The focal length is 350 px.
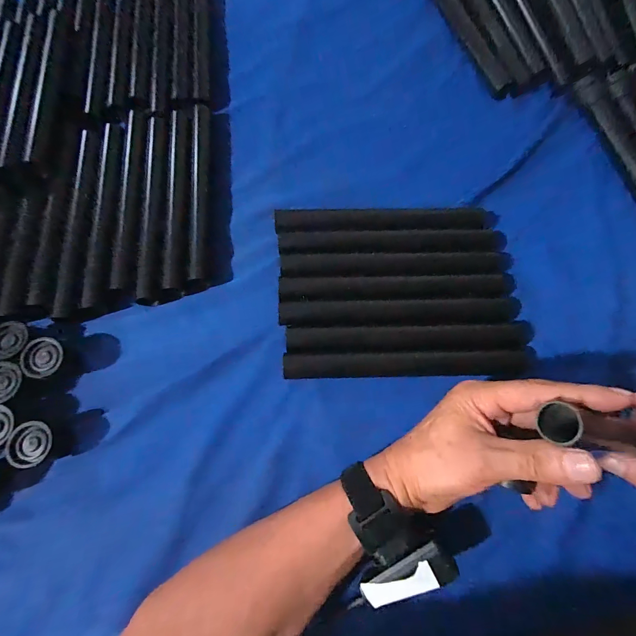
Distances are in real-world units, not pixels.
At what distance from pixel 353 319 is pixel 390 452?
12.9 centimetres

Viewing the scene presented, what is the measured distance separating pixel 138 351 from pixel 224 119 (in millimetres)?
288

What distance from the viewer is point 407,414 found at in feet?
1.081

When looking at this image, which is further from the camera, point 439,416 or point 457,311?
point 457,311

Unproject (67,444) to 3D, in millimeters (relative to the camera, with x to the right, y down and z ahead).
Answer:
(-221, 112, 305)

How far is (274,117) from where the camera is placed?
422 mm

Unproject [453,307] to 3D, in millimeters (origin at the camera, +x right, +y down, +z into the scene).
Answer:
(131, -10, 336)

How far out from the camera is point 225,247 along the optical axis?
36.8 centimetres

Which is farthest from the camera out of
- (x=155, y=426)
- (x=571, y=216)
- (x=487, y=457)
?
(x=571, y=216)

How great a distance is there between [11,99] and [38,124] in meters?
0.040

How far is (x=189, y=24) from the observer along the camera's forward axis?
0.451 m

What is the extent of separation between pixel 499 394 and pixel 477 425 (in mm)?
26

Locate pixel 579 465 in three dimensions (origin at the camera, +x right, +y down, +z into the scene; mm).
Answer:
(146, 82, 193)

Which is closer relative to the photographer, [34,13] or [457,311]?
[457,311]

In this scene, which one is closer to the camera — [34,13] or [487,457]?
[487,457]

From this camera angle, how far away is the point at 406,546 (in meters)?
0.255

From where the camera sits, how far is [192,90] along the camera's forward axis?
418 millimetres

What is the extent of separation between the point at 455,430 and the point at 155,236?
32.6 centimetres

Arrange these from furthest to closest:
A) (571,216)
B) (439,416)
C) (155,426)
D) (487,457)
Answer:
(571,216) → (155,426) → (439,416) → (487,457)

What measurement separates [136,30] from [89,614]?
25.17 inches

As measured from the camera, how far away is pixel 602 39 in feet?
1.409

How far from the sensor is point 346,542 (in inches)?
9.72

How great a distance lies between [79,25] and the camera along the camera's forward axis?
441 millimetres
